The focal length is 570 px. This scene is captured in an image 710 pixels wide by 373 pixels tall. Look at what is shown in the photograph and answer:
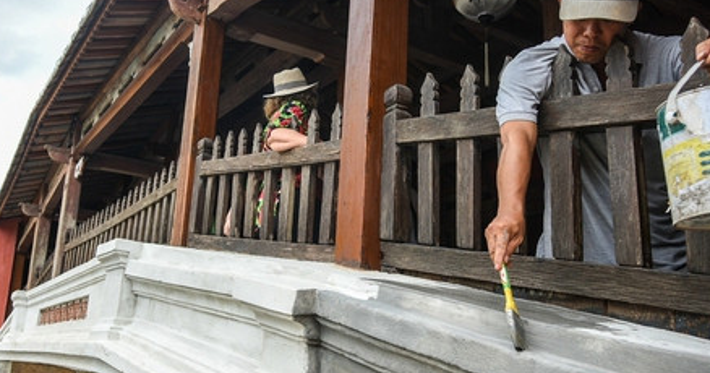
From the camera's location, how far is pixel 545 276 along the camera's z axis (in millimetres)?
1997

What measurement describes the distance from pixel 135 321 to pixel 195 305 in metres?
0.90

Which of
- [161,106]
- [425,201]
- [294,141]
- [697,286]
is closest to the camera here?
[697,286]

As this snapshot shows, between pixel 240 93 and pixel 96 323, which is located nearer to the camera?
pixel 96 323

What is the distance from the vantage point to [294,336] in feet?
6.93

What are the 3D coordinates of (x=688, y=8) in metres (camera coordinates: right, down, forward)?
(2.43, -1.29, 4.20)

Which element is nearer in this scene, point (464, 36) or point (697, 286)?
point (697, 286)

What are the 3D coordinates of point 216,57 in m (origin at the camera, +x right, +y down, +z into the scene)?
(-1.15, -1.07, 4.71)

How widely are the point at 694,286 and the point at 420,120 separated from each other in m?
1.31

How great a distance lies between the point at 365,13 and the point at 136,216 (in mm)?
3758

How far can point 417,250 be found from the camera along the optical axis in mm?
2504

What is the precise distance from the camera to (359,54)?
9.93ft

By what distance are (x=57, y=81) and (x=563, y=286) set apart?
6.88 metres

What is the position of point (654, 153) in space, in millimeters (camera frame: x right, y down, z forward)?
(1073, -119, 2059)

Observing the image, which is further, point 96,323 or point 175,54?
point 175,54

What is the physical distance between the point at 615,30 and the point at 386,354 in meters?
1.34

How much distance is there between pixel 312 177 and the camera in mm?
3200

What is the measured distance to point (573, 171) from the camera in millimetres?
1961

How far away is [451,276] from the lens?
232cm

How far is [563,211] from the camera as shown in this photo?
1978 millimetres

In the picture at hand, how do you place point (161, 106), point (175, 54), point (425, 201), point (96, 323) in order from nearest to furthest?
point (425, 201) < point (96, 323) < point (175, 54) < point (161, 106)

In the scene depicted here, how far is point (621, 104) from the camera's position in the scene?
6.04 feet

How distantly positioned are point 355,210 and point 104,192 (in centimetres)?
1254
